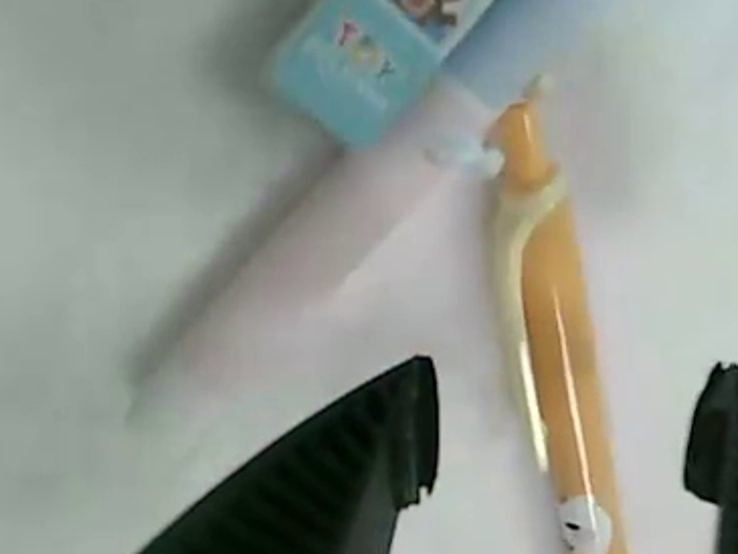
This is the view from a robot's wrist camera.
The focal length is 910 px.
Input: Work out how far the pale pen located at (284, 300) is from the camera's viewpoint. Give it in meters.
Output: 0.138
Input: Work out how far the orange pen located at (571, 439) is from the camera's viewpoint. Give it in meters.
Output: 0.151
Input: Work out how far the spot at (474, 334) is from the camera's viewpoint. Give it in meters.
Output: 0.151
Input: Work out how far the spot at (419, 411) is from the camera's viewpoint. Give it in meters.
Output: 0.130
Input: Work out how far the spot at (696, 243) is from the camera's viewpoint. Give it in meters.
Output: 0.148
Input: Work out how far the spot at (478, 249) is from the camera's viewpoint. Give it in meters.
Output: 0.145
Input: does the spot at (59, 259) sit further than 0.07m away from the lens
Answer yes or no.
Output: Yes
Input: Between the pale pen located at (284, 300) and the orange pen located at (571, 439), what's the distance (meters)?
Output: 0.054
